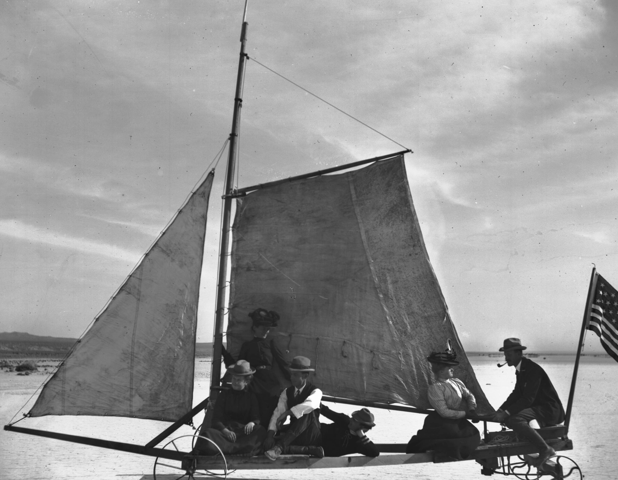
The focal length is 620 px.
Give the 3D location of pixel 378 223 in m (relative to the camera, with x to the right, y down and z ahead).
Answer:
(0.97, -0.23, 8.56)

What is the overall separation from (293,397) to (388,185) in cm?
322

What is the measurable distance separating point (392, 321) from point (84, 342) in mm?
3957

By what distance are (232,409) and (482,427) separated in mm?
6670

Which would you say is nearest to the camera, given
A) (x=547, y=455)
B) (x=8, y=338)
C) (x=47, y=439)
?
(x=547, y=455)

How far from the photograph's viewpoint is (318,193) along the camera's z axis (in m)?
8.72

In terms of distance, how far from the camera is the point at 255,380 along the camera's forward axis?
25.7 feet

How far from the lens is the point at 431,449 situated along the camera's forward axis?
7.62 meters

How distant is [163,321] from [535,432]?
192 inches

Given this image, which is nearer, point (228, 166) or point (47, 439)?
point (228, 166)

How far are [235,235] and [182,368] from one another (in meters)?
1.96

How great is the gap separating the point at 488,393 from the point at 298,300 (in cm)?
1576

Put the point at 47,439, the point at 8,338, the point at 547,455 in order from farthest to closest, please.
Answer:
the point at 47,439 > the point at 8,338 > the point at 547,455

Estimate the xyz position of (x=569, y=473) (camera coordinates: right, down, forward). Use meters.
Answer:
(3.29, 2.95, 7.65)

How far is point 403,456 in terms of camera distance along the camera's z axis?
24.3 feet

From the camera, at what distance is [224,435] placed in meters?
7.13

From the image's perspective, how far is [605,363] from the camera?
44.7 meters

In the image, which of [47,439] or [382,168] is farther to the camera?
[47,439]

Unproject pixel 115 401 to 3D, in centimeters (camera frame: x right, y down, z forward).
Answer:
(-241, 202, 772)

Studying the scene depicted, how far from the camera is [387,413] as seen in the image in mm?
18133

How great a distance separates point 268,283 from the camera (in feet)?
27.8

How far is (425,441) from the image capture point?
768 cm

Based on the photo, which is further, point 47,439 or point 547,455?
point 47,439
